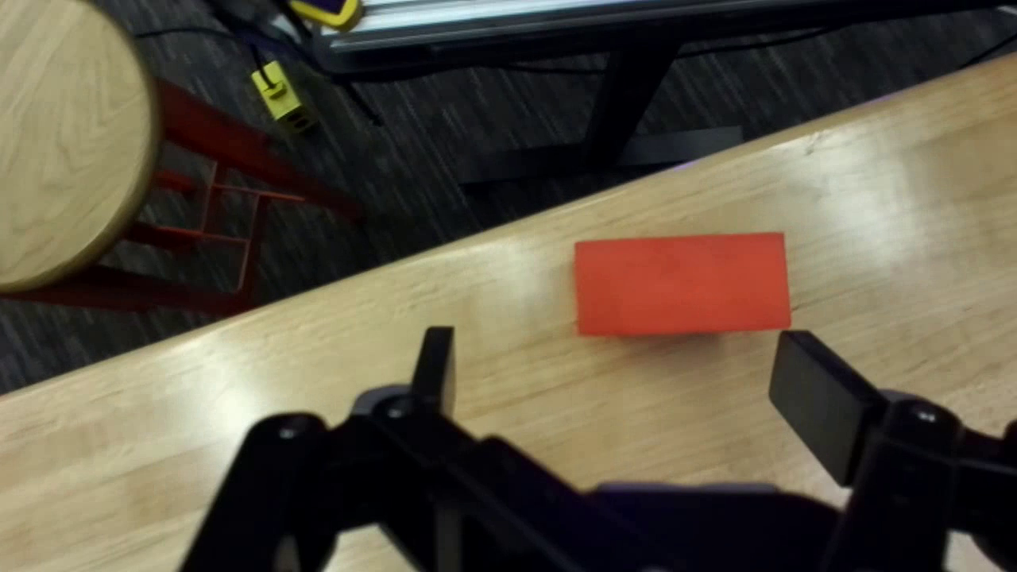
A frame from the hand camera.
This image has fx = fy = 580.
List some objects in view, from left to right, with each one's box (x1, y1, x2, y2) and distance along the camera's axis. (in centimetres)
wooden stool: [0, 0, 362, 315], 64.0 cm
yellow power connector: [251, 61, 316, 133], 127.4 cm
black metal table: [313, 0, 995, 191], 37.9 cm
red rectangular block: [574, 233, 791, 336], 22.4 cm

